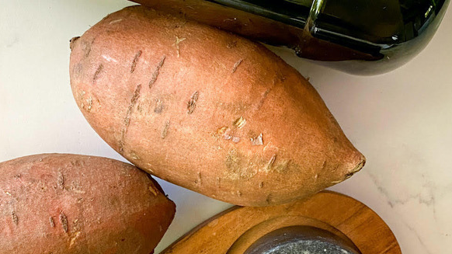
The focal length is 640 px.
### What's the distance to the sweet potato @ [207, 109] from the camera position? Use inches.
It's about 11.2 inches away.

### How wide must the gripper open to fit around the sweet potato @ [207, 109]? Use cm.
That'd be about 7.1 centimeters.

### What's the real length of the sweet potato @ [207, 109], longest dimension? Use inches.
5.5 inches end to end.

